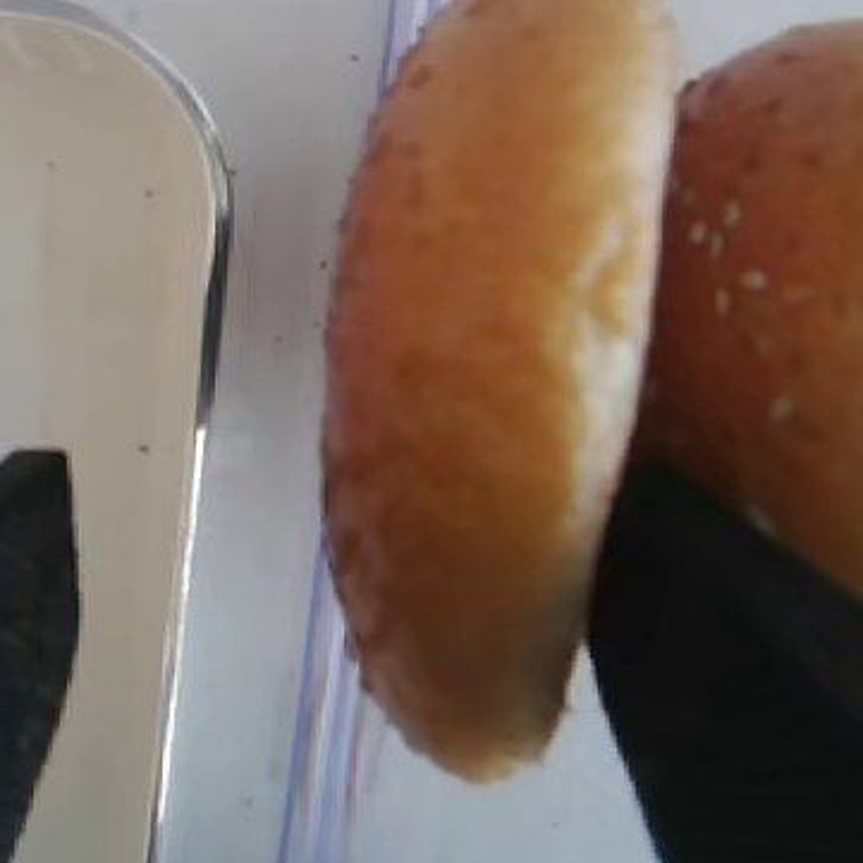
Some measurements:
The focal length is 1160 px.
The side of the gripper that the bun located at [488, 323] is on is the right.
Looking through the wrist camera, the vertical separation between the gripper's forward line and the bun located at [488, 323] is 1.2 in up.
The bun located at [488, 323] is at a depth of 3.8 in.
